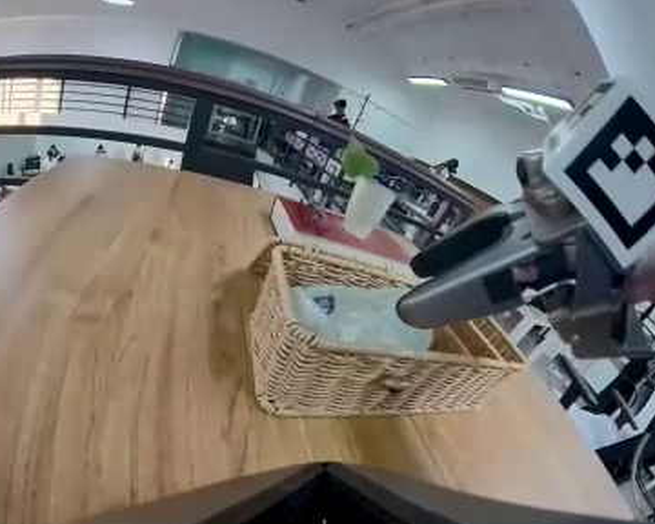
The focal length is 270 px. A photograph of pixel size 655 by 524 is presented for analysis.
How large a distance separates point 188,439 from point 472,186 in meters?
5.76

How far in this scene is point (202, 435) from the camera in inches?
6.02

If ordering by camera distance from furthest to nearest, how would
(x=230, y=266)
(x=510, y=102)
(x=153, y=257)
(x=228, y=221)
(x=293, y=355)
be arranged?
(x=510, y=102)
(x=228, y=221)
(x=230, y=266)
(x=153, y=257)
(x=293, y=355)

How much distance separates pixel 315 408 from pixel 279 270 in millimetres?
116

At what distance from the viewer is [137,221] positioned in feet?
1.19

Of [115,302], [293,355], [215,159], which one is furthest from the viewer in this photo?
[215,159]

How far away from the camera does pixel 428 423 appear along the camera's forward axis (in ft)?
0.81

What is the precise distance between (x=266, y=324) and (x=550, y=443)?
469 mm

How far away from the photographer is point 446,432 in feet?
0.81

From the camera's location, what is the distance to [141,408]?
15.0 centimetres

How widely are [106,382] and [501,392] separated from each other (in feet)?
1.66

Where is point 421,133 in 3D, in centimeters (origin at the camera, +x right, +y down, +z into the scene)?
(201.0, -287.7, 590.4)

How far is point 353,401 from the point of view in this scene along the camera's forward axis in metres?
0.21

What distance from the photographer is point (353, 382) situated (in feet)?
0.63

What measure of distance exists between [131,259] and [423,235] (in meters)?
1.56

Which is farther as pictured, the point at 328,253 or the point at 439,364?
the point at 328,253

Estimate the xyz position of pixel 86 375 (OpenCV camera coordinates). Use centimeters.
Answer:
(-17.8, 7.3, 15.1)

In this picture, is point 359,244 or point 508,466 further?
point 359,244

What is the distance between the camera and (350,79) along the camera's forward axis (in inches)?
204.77

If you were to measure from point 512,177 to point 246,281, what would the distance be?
17.599 feet

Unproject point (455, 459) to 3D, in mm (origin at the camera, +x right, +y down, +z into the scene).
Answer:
(134, 193, 216)

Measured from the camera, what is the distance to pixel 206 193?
56.1cm
